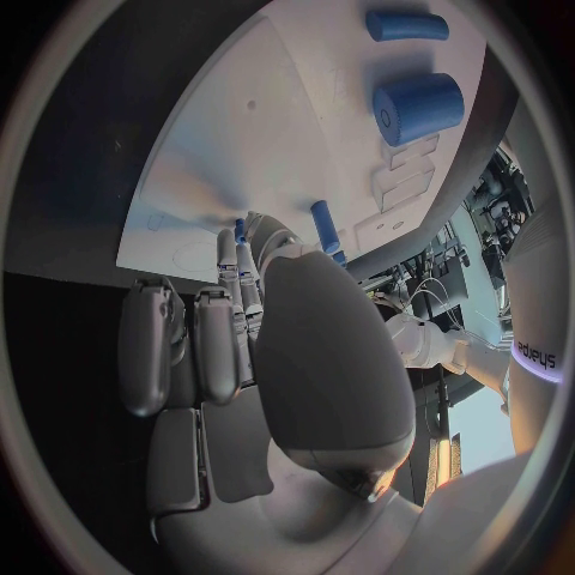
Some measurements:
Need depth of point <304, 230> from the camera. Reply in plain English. The z-distance from the camera to point <304, 230> is 8 inches.
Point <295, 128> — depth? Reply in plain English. The range from the camera to point <295, 128> is 3 inches.
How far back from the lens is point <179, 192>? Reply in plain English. Point <179, 192> lies at roughly 4 inches from the camera.
